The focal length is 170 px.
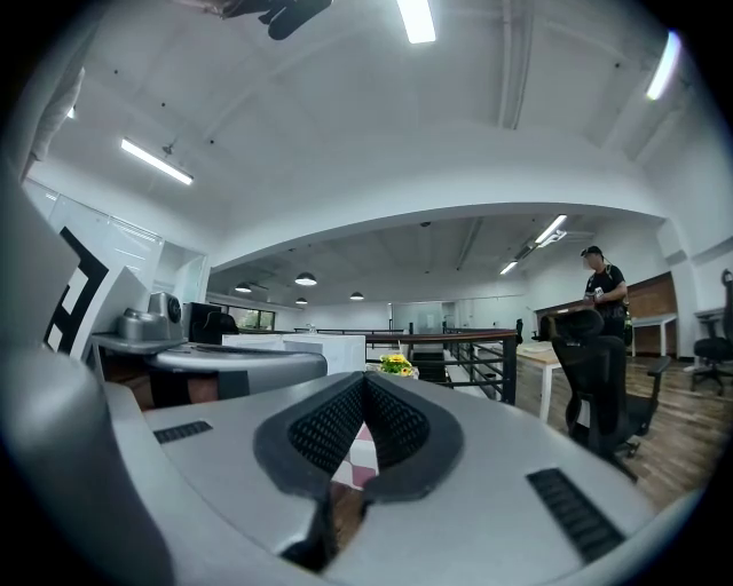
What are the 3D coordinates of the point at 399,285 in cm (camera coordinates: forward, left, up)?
(567.5, -105.0, 20.4)

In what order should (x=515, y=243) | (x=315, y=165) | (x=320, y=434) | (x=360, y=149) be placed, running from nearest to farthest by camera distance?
(x=320, y=434)
(x=360, y=149)
(x=315, y=165)
(x=515, y=243)

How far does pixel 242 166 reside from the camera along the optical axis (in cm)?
210.8

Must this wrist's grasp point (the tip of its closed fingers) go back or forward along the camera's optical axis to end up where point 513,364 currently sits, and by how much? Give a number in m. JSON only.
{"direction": "forward", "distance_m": 0.962}

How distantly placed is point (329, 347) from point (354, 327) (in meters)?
5.143

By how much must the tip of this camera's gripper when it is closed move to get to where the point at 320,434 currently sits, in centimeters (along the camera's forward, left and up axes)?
(-4.0, 1.5, -1.5)

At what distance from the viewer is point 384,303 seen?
576.0 cm

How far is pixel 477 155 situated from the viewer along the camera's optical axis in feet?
4.616

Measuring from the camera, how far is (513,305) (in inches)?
178.94

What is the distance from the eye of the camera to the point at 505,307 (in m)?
4.636

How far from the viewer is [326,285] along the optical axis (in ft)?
20.097

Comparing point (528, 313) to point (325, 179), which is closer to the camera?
point (325, 179)

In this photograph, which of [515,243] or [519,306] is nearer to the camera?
[515,243]

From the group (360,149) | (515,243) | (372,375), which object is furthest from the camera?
(515,243)

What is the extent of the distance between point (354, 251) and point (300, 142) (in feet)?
9.553

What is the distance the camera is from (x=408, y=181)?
163.7cm

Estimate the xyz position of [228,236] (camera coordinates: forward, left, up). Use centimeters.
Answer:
(286.3, 280.6, 112.1)

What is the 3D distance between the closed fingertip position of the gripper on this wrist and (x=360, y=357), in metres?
0.866

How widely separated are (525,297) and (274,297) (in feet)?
27.311

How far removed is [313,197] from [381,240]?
7.529 feet

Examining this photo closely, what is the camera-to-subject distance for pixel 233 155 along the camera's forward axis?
1867mm

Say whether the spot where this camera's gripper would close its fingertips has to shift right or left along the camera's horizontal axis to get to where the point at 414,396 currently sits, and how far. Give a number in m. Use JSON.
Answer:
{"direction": "right", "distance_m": 0.029}

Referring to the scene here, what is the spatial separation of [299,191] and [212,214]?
7.269 ft

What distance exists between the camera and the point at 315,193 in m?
2.113

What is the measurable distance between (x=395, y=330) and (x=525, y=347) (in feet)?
15.112

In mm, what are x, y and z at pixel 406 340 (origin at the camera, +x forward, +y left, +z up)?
(1195, -275, -349)

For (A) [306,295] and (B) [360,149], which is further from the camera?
(A) [306,295]
